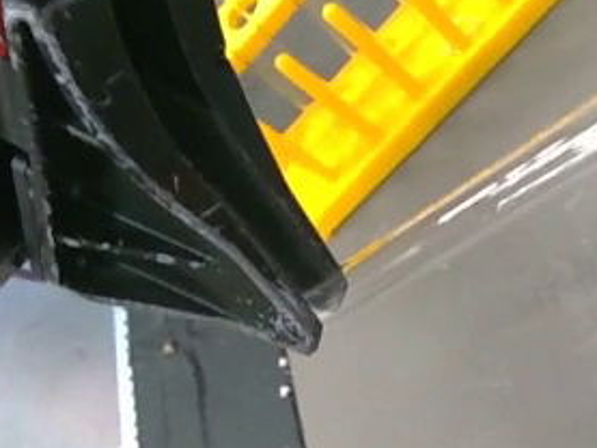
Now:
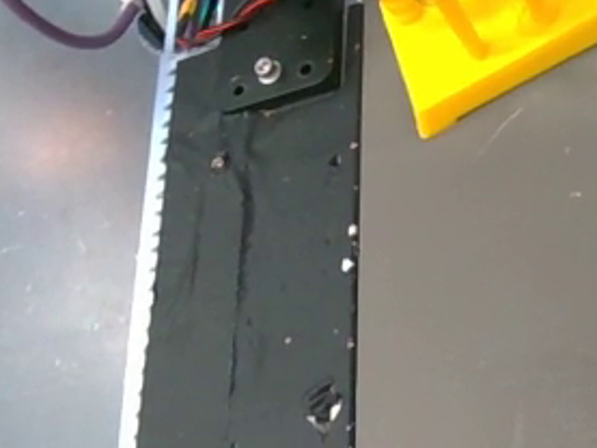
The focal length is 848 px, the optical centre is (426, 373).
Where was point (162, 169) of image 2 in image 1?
[129, 371]
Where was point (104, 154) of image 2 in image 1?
[83, 378]
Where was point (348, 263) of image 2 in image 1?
[285, 390]
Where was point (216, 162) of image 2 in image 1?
[167, 349]
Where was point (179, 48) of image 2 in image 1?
hidden
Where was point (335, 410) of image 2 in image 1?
out of view
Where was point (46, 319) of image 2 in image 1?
out of view
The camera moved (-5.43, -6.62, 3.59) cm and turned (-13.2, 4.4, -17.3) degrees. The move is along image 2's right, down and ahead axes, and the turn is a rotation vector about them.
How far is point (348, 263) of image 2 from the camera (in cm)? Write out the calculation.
Same point in image 1: (285, 390)
Lens distortion: small
Without the rotation = (285, 390) rotated by (13.2, -4.4, 17.3) degrees = (244, 138)
Disparity in y = 138 - 263 = -125 px
Pixels from centre = 138 - 373 = -235 px
Depth = (focal length * move down - pixels from centre * move ahead) / disparity = (848 * (-6.62) - (-235) * 3.59) / (-125) = (-5613.76 - (-843.65)) / (-125) = -4770.11 / (-125) = 38.2 cm
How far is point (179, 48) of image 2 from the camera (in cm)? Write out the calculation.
Same point in image 1: hidden, so can't triangulate
Depth by eye: about 47.0 cm
